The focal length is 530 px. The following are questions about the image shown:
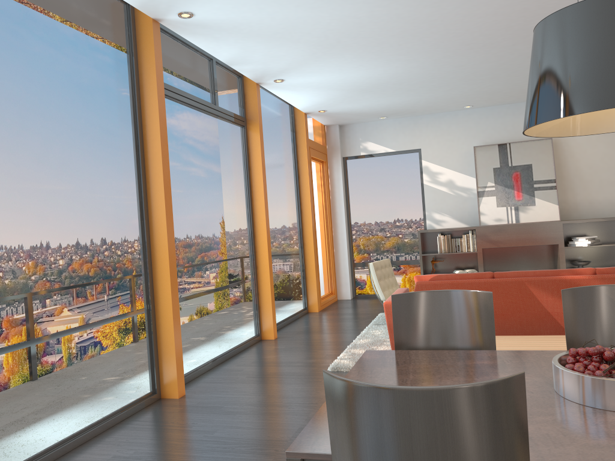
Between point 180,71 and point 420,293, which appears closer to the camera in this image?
point 420,293

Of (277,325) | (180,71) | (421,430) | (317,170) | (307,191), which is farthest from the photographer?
(317,170)

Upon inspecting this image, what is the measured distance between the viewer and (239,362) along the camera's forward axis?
5.47 m

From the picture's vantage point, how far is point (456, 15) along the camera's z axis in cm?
480

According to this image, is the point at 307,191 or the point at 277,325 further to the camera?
the point at 307,191

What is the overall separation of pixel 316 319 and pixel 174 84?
4.03 metres

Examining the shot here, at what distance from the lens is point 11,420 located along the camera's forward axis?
3053 mm

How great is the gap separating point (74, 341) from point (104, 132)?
5.07 ft

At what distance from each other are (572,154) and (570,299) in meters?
7.04

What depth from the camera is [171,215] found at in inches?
176

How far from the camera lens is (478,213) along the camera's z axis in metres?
9.01

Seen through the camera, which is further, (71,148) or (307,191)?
(307,191)

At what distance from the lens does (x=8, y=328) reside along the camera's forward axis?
3081 millimetres

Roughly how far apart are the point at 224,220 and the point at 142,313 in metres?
1.77

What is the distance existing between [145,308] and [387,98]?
4.99m

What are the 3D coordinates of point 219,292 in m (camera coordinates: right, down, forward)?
(-0.93, 0.71, 5.63)

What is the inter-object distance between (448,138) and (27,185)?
7.27 meters

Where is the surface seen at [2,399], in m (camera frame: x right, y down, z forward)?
(-1.72, 0.98, 3.01)

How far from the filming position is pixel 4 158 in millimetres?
3135

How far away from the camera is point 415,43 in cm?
548

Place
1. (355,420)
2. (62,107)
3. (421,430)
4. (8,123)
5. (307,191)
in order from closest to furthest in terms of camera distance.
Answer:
(421,430)
(355,420)
(8,123)
(62,107)
(307,191)

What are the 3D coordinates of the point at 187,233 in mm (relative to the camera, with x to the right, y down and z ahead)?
(-1147, 76, 5074)

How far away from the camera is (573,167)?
8.56 m
